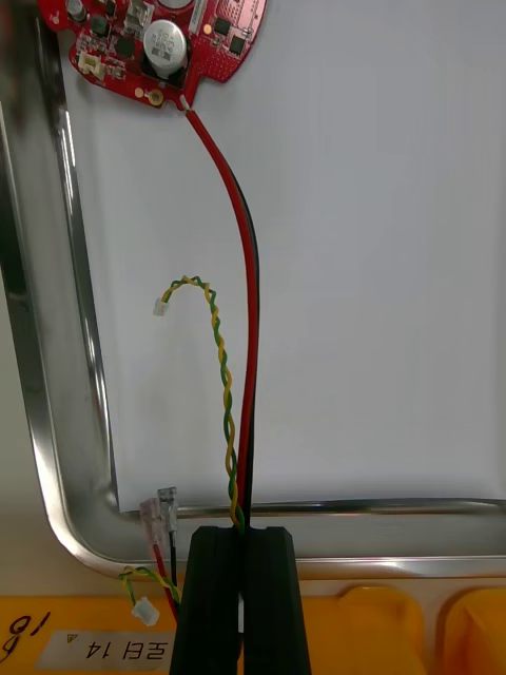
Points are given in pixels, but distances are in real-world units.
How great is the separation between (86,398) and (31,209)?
88 millimetres

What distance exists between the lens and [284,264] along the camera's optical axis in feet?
0.618

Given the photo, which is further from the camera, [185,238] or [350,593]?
[350,593]

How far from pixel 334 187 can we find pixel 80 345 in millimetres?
136

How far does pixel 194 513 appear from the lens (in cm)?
21.4

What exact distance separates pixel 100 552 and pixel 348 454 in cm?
12.7

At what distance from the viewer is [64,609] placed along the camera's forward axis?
22.7 cm

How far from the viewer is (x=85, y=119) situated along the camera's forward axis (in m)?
0.180

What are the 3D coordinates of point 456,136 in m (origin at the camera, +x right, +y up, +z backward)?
(0.090, 0.085, -0.174)

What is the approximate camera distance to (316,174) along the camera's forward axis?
7.08 inches

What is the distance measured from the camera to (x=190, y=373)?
0.662ft

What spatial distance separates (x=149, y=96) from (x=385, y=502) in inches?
8.54

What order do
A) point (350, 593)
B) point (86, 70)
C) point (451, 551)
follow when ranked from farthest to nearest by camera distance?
point (350, 593) > point (451, 551) > point (86, 70)

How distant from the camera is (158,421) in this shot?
20.8 centimetres

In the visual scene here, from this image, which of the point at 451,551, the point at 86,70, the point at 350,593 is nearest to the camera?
the point at 86,70

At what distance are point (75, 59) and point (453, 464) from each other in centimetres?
24.7

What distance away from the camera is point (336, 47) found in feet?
0.555

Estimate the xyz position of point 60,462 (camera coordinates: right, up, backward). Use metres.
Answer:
(-0.082, -0.056, -0.185)

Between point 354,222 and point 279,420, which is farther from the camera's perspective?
point 279,420

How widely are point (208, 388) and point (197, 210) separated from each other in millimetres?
83

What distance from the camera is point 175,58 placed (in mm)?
154

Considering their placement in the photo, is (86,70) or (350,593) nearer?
(86,70)

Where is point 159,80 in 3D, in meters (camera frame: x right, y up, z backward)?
(-0.034, 0.105, -0.169)
